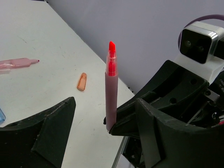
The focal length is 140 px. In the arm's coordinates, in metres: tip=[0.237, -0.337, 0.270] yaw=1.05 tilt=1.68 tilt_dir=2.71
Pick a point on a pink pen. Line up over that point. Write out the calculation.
Pink pen: pixel (17, 63)
Spot straight below the gripper: (31, 162)
Error right in the image ≈ -0.134 m
Error up in the image ≈ 0.214 m
Image right, in the arm's axes = (cos(yaw), sin(yaw)) = (cos(1.05), sin(1.05)) = (0.498, 0.867)
Image up, in the arm's axes = (-sin(yaw), cos(yaw)) = (-0.867, 0.498)
Move = error right × image right + error up × image up = -0.134 × (0.498, 0.867) + 0.214 × (-0.867, 0.498) = (-0.252, -0.010) m
Goal = tip + move = (0.237, -0.337) + (-0.252, -0.010) = (-0.015, -0.347) m
Length of the move = √((-0.252)² + (-0.010)²) = 0.252 m
Lined up before moving (within 0.02 m)? 0.252 ≥ 0.02, so no
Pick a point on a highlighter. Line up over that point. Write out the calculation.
Highlighter: pixel (112, 94)
Spot straight below the gripper: (31, 162)
Error right in the image ≈ -0.008 m, ignoring height (the point only appears right of the landing spot because of the viewpoint)
Error up in the image ≈ -0.013 m, ignoring height (the point only appears above the landing spot because of the viewpoint)
Image right, in the arm's axes = (cos(yaw), sin(yaw)) = (cos(1.05), sin(1.05)) = (0.498, 0.867)
Image up, in the arm's axes = (-sin(yaw), cos(yaw)) = (-0.867, 0.498)
Move = error right × image right + error up × image up = -0.008 × (0.498, 0.867) + (-0.013) × (-0.867, 0.498) = (0.007, -0.013) m
Goal = tip + move = (0.237, -0.337) + (0.007, -0.013) = (0.244, -0.350) m
Length of the move = √(0.007² + (-0.013)²) = 0.015 m
Lined up before moving (within 0.02 m)? 0.015 < 0.02, so yes
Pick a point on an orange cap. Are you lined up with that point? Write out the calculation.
Orange cap: pixel (81, 81)
Spot straight below the gripper: (31, 162)
Error right in the image ≈ 0.056 m
Error up in the image ≈ 0.272 m
Image right, in the arm's axes = (cos(yaw), sin(yaw)) = (cos(1.05), sin(1.05)) = (0.498, 0.867)
Image up, in the arm's axes = (-sin(yaw), cos(yaw)) = (-0.867, 0.498)
Move = error right × image right + error up × image up = 0.056 × (0.498, 0.867) + 0.272 × (-0.867, 0.498) = (-0.208, 0.184) m
Goal = tip + move = (0.237, -0.337) + (-0.208, 0.184) = (0.029, -0.153) m
Length of the move = √((-0.208)² + 0.184²) = 0.278 m
Lined up (within 0.02 m)? 0.278 ≥ 0.02, so no
